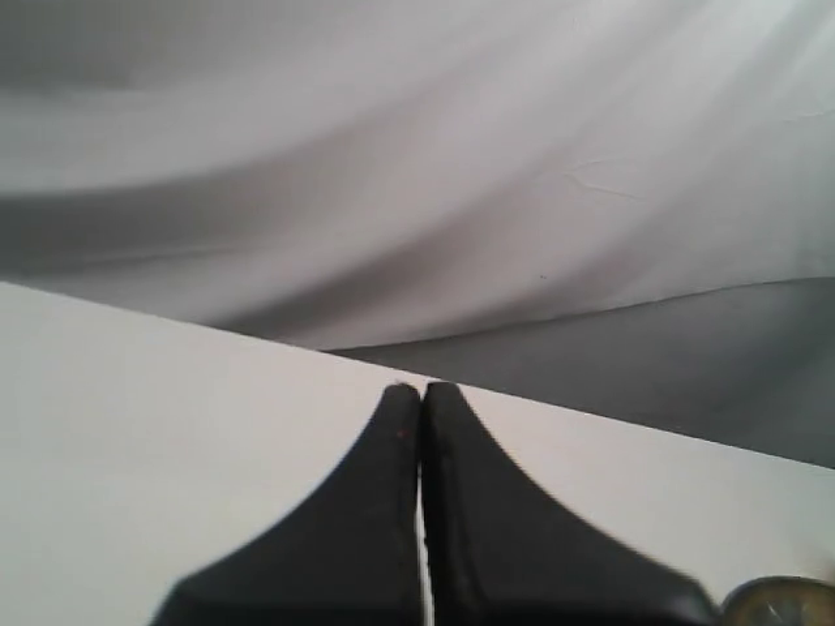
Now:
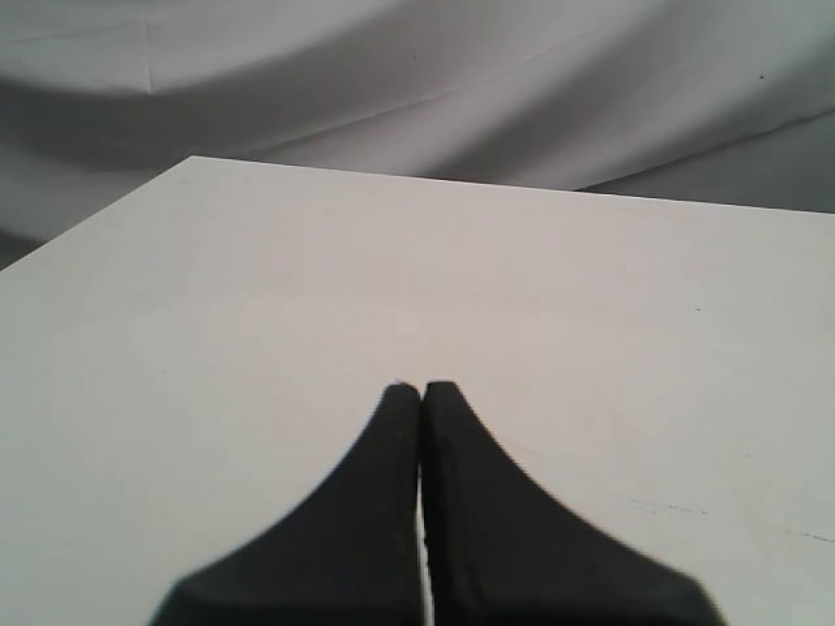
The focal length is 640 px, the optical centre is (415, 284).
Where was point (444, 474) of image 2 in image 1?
on the gripper
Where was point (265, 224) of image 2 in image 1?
[53, 370]
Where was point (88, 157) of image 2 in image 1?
out of view
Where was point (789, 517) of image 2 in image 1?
out of view
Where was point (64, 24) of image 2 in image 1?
out of view
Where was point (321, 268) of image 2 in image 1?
[107, 429]
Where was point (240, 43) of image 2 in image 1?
[66, 160]
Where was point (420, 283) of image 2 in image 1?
[211, 456]
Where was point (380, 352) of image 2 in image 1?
[152, 540]
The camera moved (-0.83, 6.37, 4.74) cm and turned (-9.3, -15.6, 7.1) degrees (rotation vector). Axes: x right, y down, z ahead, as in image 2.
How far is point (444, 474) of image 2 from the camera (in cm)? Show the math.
Same point in image 1: it moves with the camera, so can't triangulate
Depth by eye ≈ 8.4 cm
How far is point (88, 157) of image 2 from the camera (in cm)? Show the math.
Same point in image 1: out of view, so can't triangulate
Depth by eye ≈ 108.1 cm
